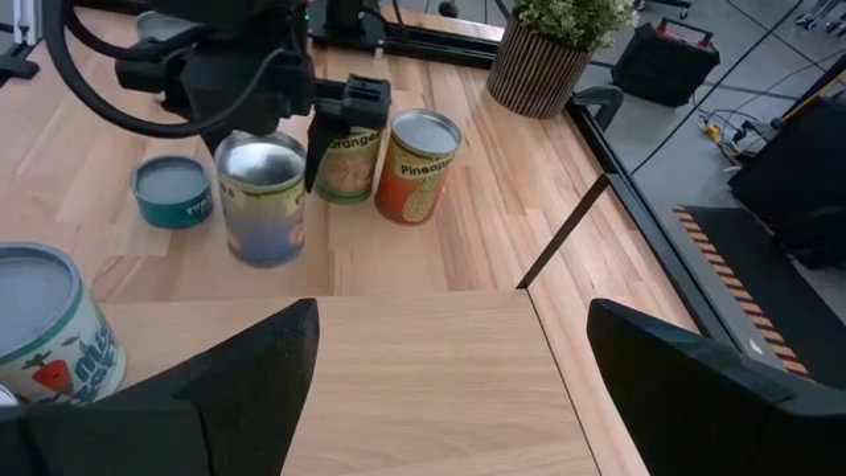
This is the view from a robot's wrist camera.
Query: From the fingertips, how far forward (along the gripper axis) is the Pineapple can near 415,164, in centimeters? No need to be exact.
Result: about 30cm
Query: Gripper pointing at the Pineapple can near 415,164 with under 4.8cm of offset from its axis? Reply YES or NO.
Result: YES
